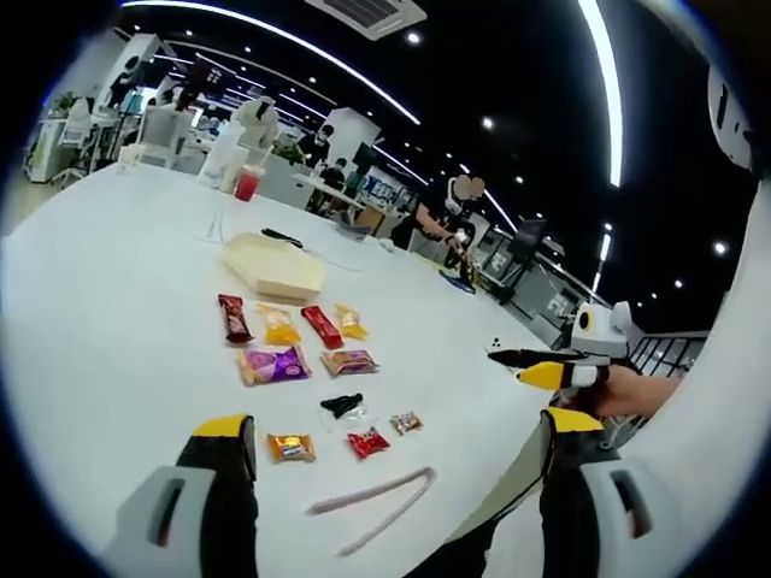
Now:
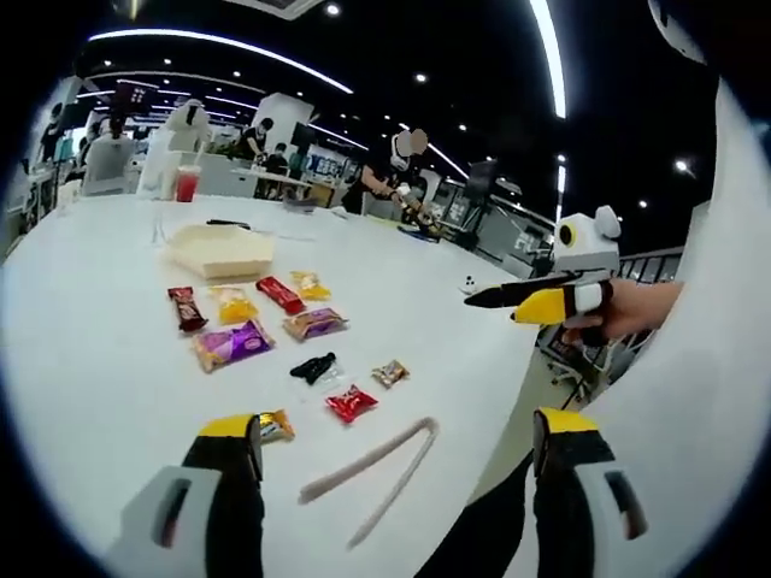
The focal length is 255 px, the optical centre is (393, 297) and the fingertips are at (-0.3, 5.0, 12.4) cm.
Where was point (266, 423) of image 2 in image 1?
[295, 445]
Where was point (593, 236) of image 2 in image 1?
[606, 326]
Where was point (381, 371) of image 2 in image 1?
[399, 419]
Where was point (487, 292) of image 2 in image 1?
[507, 352]
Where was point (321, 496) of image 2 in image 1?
[325, 513]
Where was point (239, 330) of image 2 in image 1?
[282, 354]
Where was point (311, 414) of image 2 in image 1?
[332, 444]
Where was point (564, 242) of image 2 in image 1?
[581, 326]
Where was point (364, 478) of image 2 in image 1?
[364, 506]
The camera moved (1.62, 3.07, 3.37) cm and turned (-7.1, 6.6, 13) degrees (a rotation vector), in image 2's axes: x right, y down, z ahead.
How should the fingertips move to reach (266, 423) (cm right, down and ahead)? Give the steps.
Same point in image 1: (295, 445)
Lens distortion: too large to triangulate
Depth by eye ~ 15.9 cm
Right of the camera ~ -9.6 cm
Down from the camera ~ 9.6 cm
From the fingertips = (right, down, depth) - fingertips = (-9.6, 9.6, 15.9) - (-0.3, 5.0, 12.4) = (-9.3, 4.6, 3.5) cm
Would closing now pinch that exact spot? no
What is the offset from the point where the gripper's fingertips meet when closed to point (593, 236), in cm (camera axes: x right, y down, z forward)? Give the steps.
Same point in image 1: (606, 326)
Lens distortion: too large to triangulate
Depth by eye ~ 20.2 cm
Right of the camera ~ 21.1 cm
Down from the camera ~ -6.4 cm
From the fingertips = (right, down, depth) - fingertips = (21.1, -6.4, 20.2) - (-0.3, 5.0, 12.4) = (21.4, -11.4, 7.8) cm
Would closing now pinch that exact spot? no
